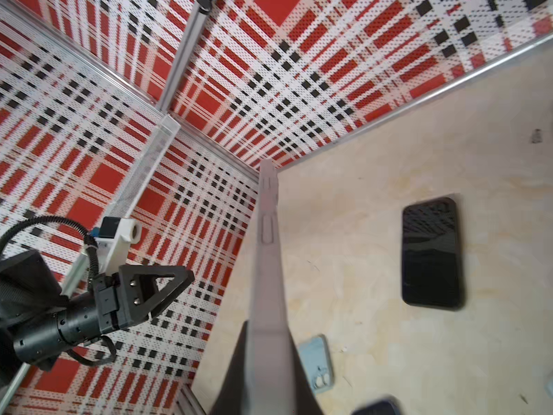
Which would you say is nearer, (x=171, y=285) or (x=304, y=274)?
(x=171, y=285)

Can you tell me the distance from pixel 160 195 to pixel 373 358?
2.355ft

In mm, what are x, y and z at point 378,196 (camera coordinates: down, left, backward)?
(-21, -202, -480)

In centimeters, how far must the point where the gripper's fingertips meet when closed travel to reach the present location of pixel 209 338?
74.7

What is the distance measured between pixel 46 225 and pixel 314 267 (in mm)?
705

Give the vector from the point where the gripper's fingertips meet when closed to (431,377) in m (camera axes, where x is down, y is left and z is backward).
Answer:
(0.144, -0.194, -0.205)

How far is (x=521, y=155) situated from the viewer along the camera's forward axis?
33.4cm

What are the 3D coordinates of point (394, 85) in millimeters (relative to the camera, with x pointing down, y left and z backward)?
(-263, -268, -551)

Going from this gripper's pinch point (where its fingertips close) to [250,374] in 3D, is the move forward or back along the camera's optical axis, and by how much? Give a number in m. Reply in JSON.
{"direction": "back", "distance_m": 0.034}

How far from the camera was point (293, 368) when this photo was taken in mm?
67

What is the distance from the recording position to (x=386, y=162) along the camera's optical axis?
50.4 centimetres

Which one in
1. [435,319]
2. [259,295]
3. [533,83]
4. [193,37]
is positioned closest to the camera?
[259,295]

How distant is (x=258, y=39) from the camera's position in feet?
1.71

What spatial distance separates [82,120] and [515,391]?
3.312 feet

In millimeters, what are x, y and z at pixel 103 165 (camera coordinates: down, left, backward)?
(-121, 535, -676)

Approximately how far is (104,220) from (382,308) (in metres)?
0.44

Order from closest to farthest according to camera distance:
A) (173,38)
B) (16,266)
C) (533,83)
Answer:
1. (16,266)
2. (533,83)
3. (173,38)

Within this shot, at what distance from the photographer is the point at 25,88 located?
58.8 centimetres

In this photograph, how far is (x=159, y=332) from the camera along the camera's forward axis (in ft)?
2.32

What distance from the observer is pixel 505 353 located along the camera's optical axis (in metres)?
0.27

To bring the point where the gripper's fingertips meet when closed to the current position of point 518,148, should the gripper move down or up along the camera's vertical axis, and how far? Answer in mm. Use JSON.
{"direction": "up", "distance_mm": 124}

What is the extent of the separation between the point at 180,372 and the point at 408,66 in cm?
99.0

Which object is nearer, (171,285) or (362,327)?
(171,285)

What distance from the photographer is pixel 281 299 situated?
7.7cm

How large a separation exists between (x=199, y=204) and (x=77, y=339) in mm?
597

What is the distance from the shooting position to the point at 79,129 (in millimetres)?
651
